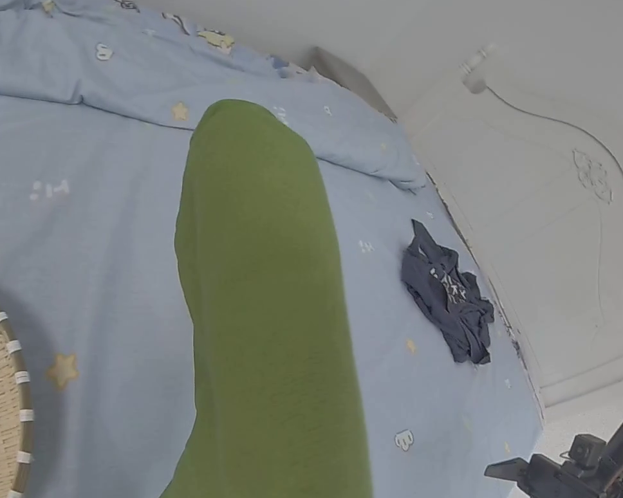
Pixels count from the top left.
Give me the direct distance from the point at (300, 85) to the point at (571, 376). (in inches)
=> 51.5 inches
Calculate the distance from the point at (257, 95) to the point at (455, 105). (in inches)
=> 42.7 inches
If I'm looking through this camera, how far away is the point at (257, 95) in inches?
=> 27.5 inches
